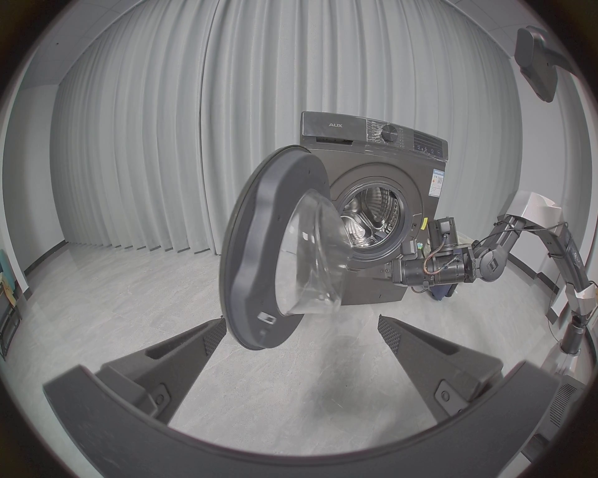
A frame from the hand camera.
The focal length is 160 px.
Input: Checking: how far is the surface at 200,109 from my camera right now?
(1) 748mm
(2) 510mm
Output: 1
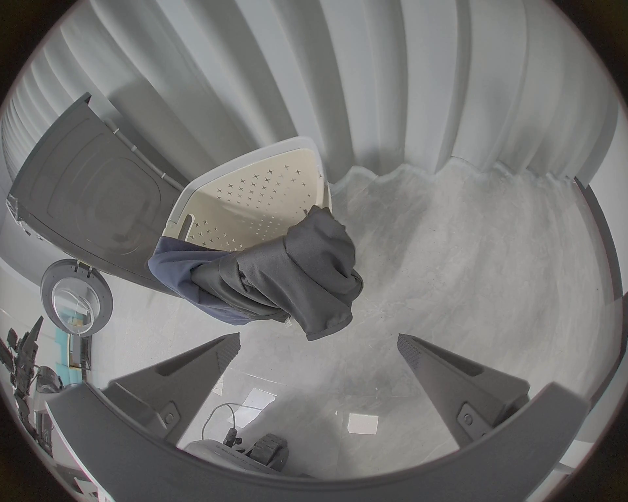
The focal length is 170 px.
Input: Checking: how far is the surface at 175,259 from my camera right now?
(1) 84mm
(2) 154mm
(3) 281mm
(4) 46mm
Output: 3
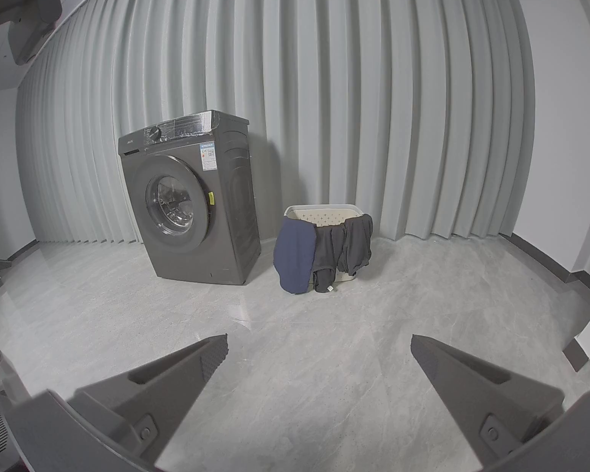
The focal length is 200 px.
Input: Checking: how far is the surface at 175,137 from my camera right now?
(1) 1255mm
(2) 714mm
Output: 2
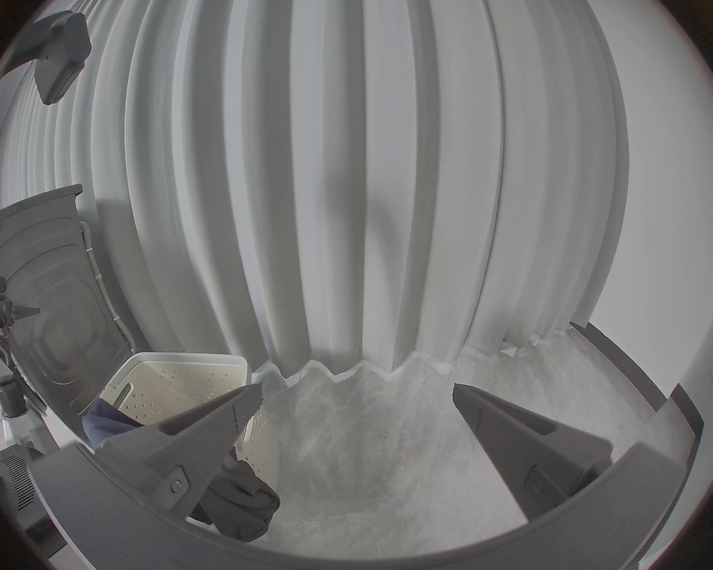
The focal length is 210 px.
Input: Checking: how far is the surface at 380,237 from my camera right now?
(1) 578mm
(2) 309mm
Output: 1
